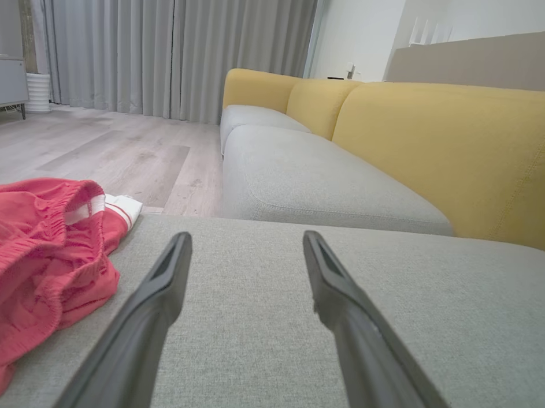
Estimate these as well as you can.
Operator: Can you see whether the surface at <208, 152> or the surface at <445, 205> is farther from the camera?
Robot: The surface at <208, 152>.
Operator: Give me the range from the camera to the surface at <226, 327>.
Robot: 9.3 inches.
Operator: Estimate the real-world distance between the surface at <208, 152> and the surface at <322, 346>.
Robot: 85.2 inches.
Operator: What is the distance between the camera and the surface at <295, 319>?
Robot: 10.2 inches.
